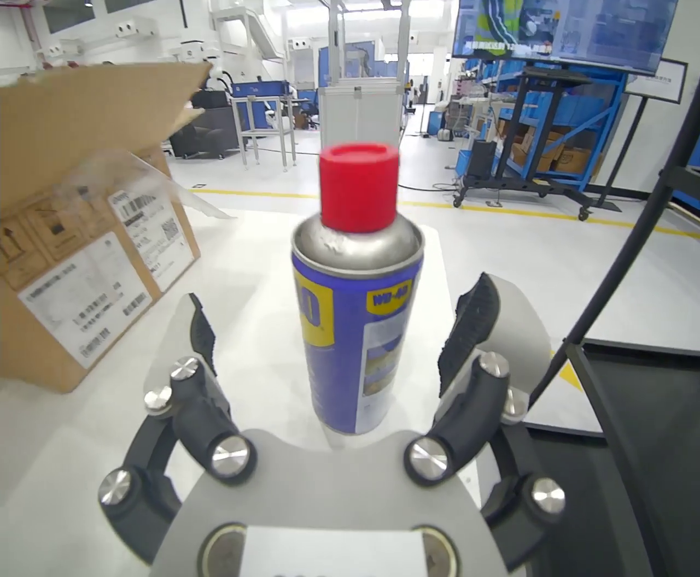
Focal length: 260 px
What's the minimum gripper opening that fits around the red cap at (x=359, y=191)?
1.2 inches

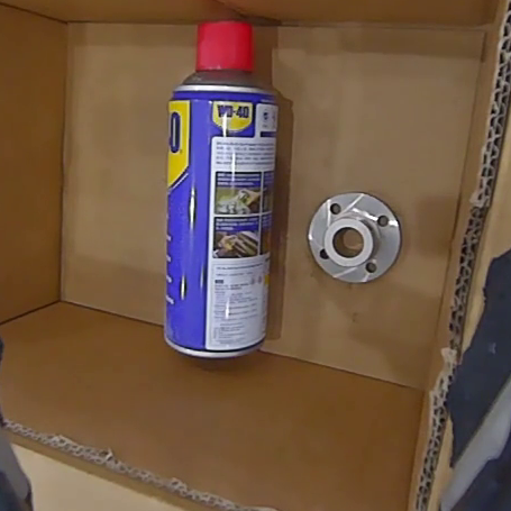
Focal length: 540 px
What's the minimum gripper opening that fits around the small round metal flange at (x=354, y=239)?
2.3 inches

